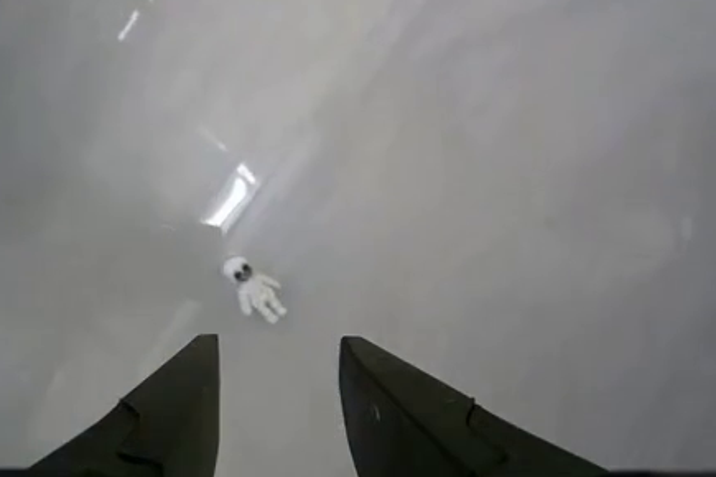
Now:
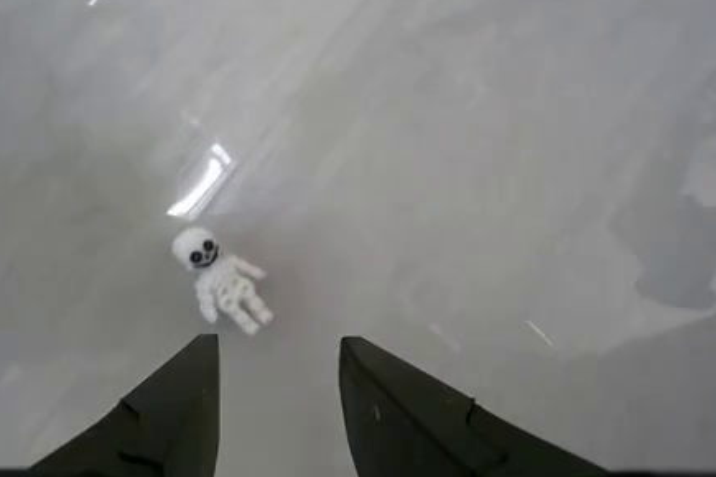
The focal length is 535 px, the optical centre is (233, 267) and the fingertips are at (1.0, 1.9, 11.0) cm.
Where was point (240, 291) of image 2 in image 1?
[265, 296]
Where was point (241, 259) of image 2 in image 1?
[265, 275]
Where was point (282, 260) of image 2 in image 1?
[299, 268]
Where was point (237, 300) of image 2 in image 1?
[263, 300]
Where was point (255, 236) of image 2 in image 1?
[278, 247]
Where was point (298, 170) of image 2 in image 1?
[316, 185]
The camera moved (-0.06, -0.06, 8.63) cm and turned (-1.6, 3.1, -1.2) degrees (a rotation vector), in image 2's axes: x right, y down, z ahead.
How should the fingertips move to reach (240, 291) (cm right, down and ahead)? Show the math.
Match in image 1: (265, 296)
Lens distortion: small
Without the rotation = (265, 296) rotated by (1.6, -3.1, 1.2) degrees = (236, 281)
Shift in y = 281 - 291 = -10 px
Pixels from centre = 281 - 267 = 14 px
Depth = (focal length × move down - pixels from centre × move ahead) / shift = (535 × (-0.06) - 14 × 8.63) / (-10) = (-32.1 - 120.82) / (-10) = -152.92 / (-10) = 15.3 cm
Right of the camera = (x - centre x) × depth / focal length = (240 - 233) × 15.3 / 535 = 0.2 cm
Down from the camera = (y - centre y) × depth / focal length = (291 - 267) × 15.3 / 535 = 0.7 cm
From the fingertips = (right, down, depth) - fingertips = (0.2, 0.7, 15.3) - (1.0, 1.9, 11.0) = (-0.8, -1.2, 4.3) cm
If I closed now, would that point be between the fingertips? no
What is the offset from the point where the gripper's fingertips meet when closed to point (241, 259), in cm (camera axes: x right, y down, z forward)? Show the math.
Match in image 1: (265, 275)
Lens distortion: small
Without the rotation = (265, 275) rotated by (1.6, -3.1, 1.2) degrees = (236, 260)
Shift in x = 236 - 241 = -5 px, too small to triangulate
Estimated depth ≈ 15.8 cm
Right of the camera = (x - centre x) × depth / focal length = (241 - 233) × 15.8 / 535 = 0.2 cm
Down from the camera = (y - centre y) × depth / focal length = (259 - 267) × 15.8 / 535 = -0.2 cm
From the fingertips = (right, down, depth) - fingertips = (0.2, -0.2, 15.8) - (1.0, 1.9, 11.0) = (-0.8, -2.1, 4.8) cm
If I closed now, would that point be between the fingertips? no
